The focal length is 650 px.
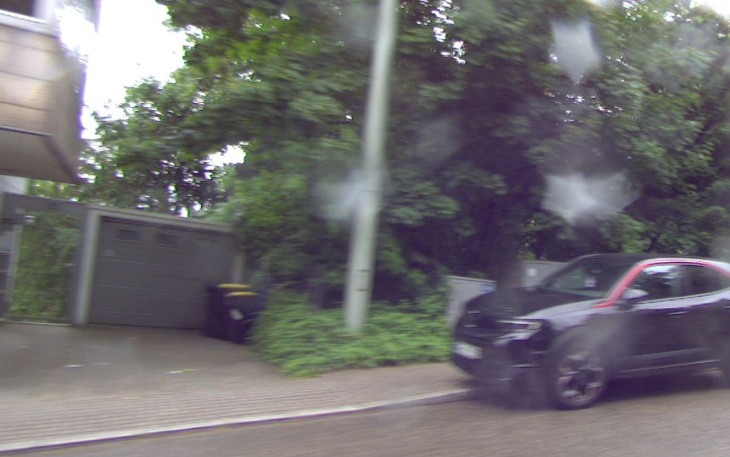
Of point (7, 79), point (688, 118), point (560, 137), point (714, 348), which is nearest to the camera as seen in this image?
point (714, 348)

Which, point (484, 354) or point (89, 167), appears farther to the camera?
point (89, 167)

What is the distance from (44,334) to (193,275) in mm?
3321

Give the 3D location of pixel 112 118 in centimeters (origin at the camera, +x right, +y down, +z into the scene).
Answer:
(-807, -341, 2311)

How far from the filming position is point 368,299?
32.7 ft

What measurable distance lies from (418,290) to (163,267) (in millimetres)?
6706

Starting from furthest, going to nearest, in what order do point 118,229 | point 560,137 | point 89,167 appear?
1. point 89,167
2. point 118,229
3. point 560,137

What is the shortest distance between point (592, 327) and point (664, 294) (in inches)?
47.5

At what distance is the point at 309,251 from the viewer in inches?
422

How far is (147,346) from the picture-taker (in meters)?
11.3

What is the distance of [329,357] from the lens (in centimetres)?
866

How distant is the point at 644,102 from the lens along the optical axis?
11.1 m

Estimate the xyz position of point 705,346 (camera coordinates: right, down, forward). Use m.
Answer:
(3.90, 1.31, 6.95)

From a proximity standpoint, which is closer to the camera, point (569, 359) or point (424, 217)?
point (569, 359)

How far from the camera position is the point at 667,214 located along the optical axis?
479 inches

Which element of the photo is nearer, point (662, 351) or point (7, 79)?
point (662, 351)

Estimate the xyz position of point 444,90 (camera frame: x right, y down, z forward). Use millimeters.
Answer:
(1155, -1907, 9335)

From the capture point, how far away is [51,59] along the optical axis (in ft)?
24.7

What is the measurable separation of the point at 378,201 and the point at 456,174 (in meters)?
1.23

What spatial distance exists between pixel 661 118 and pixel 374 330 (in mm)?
7735

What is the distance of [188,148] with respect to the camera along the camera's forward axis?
38.1 feet

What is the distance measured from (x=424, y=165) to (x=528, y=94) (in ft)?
9.15

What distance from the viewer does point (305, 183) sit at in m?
9.20
